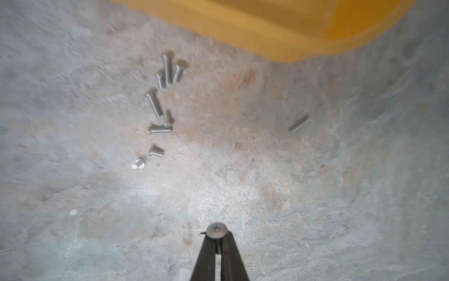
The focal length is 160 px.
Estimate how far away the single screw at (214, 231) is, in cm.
9.9
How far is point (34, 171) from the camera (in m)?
0.176
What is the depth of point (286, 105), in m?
0.157
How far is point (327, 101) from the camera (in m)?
0.155
